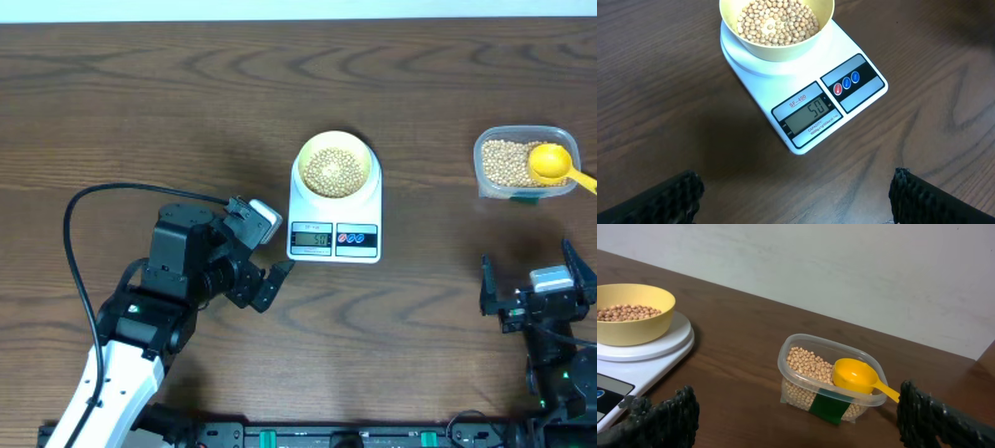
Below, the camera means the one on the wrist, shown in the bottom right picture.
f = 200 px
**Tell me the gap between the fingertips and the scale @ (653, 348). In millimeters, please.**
270 mm

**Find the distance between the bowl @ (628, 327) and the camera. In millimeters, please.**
243 mm

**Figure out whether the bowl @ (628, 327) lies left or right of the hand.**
left

